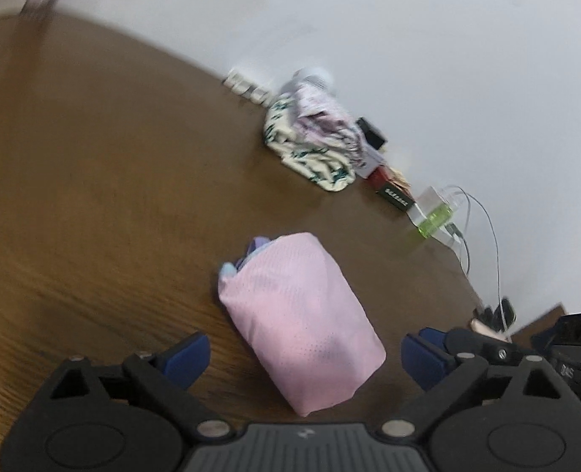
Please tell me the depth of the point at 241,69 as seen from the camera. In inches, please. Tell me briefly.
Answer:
That's 22.4 inches.
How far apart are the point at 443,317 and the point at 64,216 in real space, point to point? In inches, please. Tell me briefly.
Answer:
Close to 19.5 inches.
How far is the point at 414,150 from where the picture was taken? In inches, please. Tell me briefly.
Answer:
About 26.9 inches from the camera.
